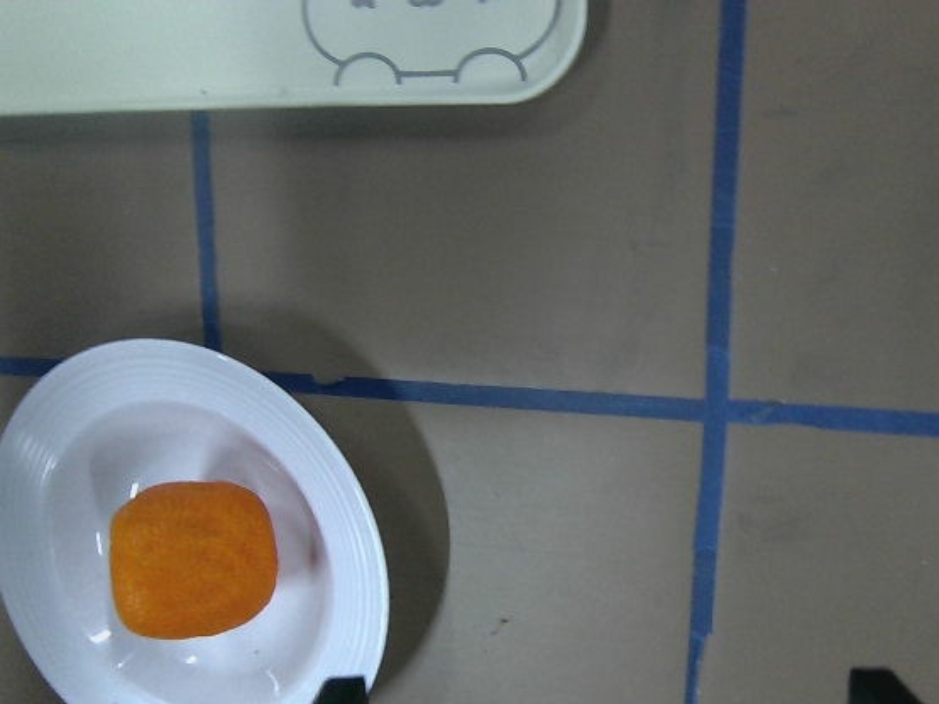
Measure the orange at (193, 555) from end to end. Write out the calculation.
Real span ≈ 6.6 cm
Opposite edges: (193, 483), (193, 635)
Span in the image = 635 - 483 = 152 px
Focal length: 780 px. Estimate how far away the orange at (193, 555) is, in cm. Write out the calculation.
Distance from the camera = focal length * real span / span in the image = 780 * 6.6 / 152 = 33.9 cm
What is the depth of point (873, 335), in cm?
31.3
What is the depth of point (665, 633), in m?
0.357
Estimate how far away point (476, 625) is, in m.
0.380
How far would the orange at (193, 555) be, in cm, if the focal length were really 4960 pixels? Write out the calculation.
Distance from the camera = focal length * real span / span in the image = 4960 * 6.6 / 152 = 215.4 cm
